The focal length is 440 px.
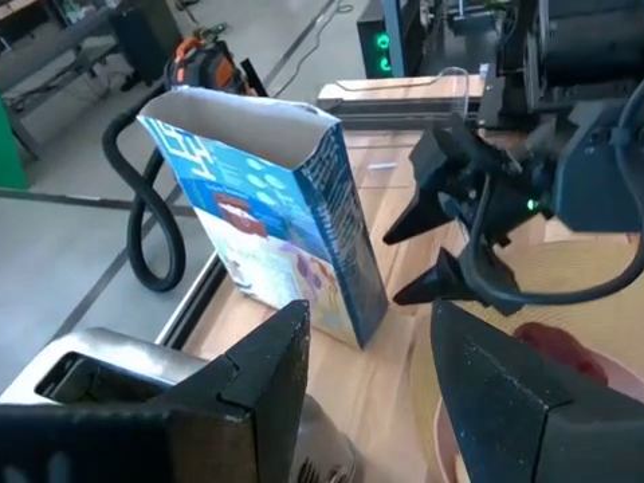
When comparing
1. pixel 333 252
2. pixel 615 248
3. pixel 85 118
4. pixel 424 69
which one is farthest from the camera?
pixel 85 118

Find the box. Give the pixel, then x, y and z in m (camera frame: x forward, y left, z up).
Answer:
(274, 213), at (0.384, 0.042, 0.024)

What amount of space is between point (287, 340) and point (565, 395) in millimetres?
46

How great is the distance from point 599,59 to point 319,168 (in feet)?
0.669

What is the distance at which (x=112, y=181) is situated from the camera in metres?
2.815

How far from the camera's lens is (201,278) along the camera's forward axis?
61.9 centimetres

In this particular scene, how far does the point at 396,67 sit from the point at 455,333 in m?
2.055

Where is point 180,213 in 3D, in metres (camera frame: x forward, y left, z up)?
(2.392, 0.769, 0.149)

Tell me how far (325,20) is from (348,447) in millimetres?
3956

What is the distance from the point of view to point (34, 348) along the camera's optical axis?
1941 millimetres

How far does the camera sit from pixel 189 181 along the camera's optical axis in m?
0.451

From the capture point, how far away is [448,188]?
329 mm

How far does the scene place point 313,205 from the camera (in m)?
0.330

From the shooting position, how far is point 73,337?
35.0 centimetres

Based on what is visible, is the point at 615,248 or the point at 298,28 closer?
the point at 615,248

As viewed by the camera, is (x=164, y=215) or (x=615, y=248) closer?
(x=615, y=248)

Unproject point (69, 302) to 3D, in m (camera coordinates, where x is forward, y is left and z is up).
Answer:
(2.102, 1.207, -0.292)

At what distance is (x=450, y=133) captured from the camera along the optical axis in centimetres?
34.0
